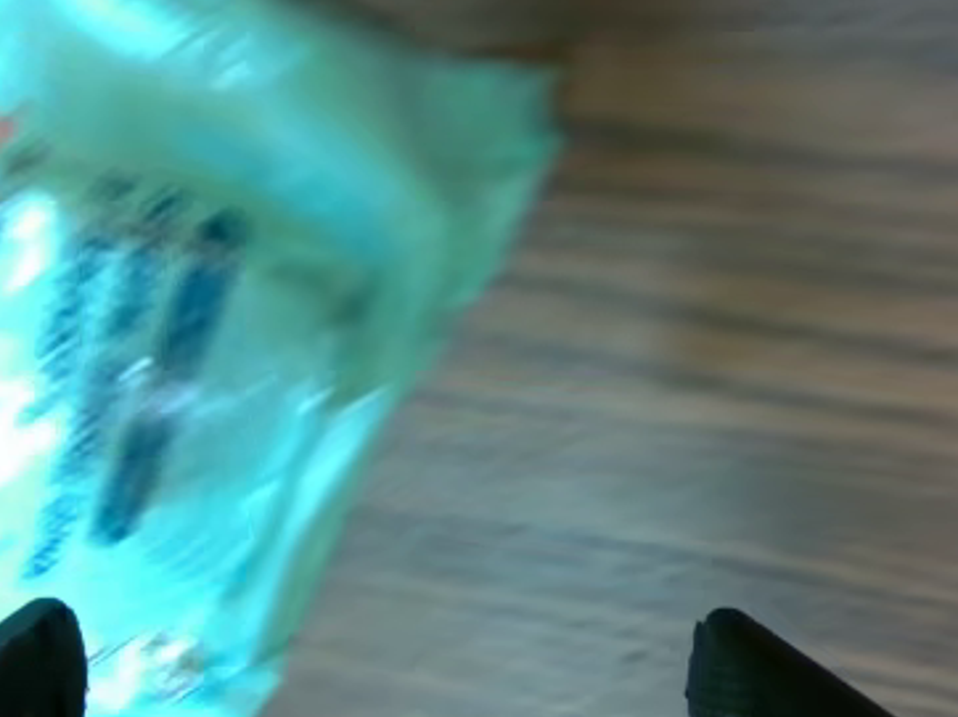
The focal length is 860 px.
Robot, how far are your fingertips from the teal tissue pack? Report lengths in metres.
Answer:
Around 0.056 metres.
